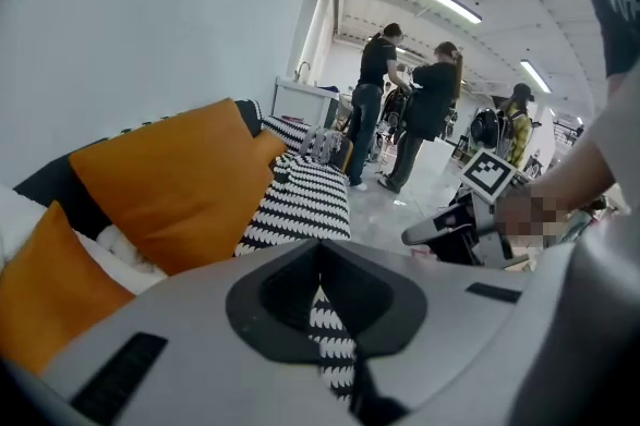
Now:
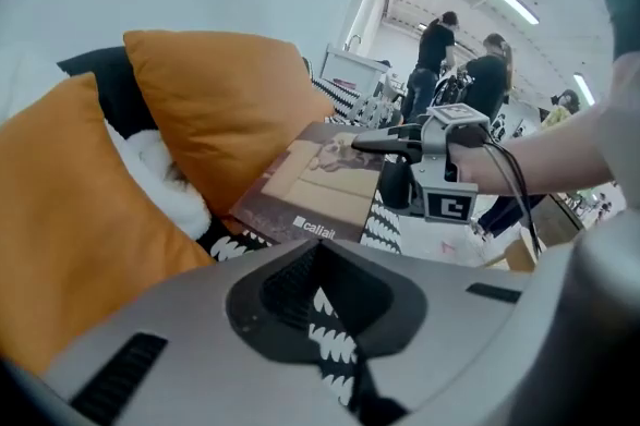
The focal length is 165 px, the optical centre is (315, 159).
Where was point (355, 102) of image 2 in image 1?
[305, 137]
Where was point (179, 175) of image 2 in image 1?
[144, 259]
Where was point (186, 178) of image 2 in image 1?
[151, 260]
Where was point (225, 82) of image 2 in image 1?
[164, 178]
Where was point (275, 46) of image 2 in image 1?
[209, 115]
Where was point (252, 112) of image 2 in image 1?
[193, 197]
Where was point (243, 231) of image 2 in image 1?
hidden
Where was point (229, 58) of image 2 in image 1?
[163, 152]
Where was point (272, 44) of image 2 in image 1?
[205, 114]
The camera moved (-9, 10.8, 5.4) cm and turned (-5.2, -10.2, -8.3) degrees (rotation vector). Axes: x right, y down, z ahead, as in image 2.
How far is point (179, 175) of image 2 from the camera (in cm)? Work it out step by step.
Same point in image 1: (144, 259)
Lens distortion: too large to triangulate
Estimated depth ≈ 24.5 cm
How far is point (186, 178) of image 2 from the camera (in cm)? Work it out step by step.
Same point in image 1: (151, 260)
Lens distortion: too large to triangulate
Estimated depth ≈ 25.1 cm
